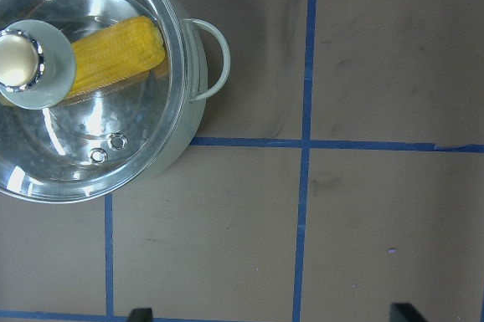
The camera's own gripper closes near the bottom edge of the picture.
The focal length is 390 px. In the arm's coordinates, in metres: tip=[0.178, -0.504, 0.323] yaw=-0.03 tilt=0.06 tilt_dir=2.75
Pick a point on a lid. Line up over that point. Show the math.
Lid: at (67, 151)
Where the gripper would land: (264, 198)
Gap right in the image ≈ -0.211 m
Gap up in the image ≈ 0.063 m
Image right, in the arm's axes = (cos(yaw), sin(yaw)) = (cos(-0.03), sin(-0.03)) = (1.000, -0.030)
Image up, in the arm's axes = (-sin(yaw), cos(yaw)) = (0.030, 1.000)
Move = gap right × image right + gap up × image up = -0.211 × (1.000, -0.030) + 0.063 × (0.030, 1.000) = (-0.209, 0.069) m
Goal = tip + move = (0.178, -0.504) + (-0.209, 0.069) = (-0.031, -0.435) m
Distance to move = √((-0.209)² + 0.069²) = 0.220 m
Lined up before moving (within 0.02 m)? 0.220 ≥ 0.02, so no
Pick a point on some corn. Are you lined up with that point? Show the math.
Corn: at (112, 55)
Where the gripper would land: (264, 198)
Gap right in the image ≈ -0.144 m
Gap up in the image ≈ 0.156 m
Image right, in the arm's axes = (cos(yaw), sin(yaw)) = (cos(-0.03), sin(-0.03)) = (1.000, -0.030)
Image up, in the arm's axes = (-sin(yaw), cos(yaw)) = (0.030, 1.000)
Move = gap right × image right + gap up × image up = -0.144 × (1.000, -0.030) + 0.156 × (0.030, 1.000) = (-0.139, 0.160) m
Goal = tip + move = (0.178, -0.504) + (-0.139, 0.160) = (0.039, -0.344) m
Distance to move = √((-0.139)² + 0.160²) = 0.212 m
Lined up (within 0.02 m)? 0.212 ≥ 0.02, so no
